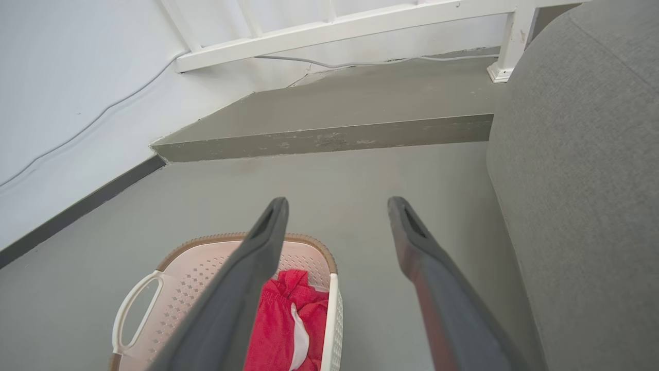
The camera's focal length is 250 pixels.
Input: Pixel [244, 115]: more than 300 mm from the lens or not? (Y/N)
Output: Y.
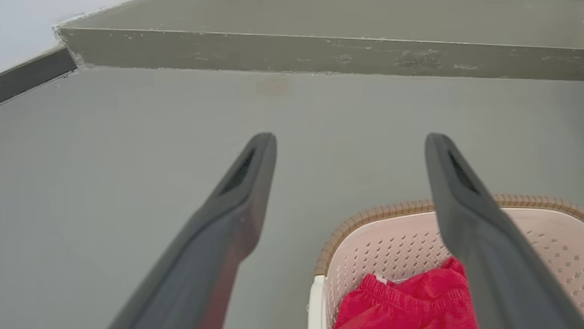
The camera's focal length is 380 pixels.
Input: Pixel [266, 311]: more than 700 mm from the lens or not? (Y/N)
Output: N.
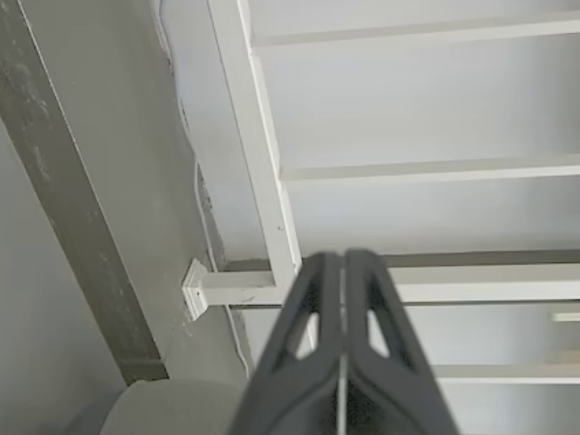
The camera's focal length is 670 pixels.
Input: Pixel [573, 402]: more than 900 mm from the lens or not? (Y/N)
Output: Y.
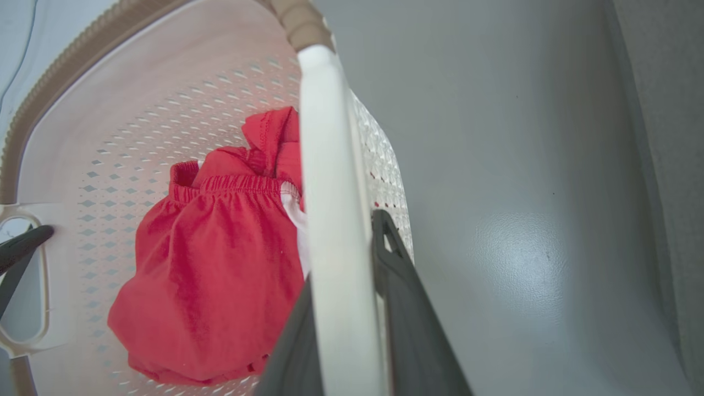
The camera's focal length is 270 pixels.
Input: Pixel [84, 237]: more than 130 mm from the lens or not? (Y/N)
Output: Y.
